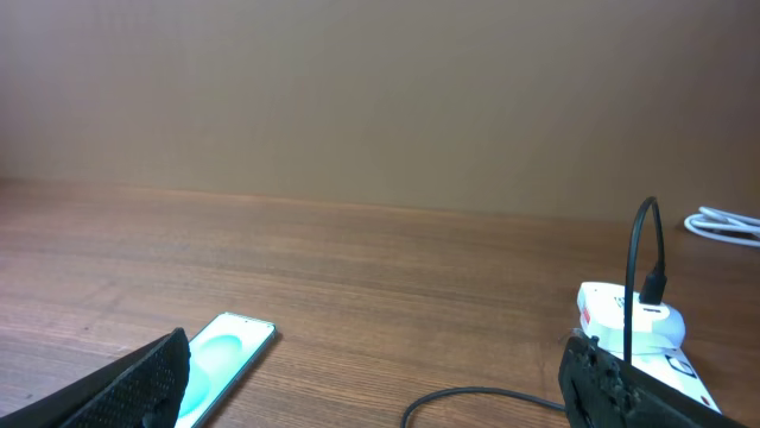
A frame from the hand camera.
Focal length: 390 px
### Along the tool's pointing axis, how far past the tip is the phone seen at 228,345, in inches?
Around 7.7 in to go.

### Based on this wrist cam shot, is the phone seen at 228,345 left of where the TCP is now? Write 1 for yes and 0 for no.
1

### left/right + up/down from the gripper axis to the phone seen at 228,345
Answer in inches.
Shift 5.4 in to the left and 7.3 in down.

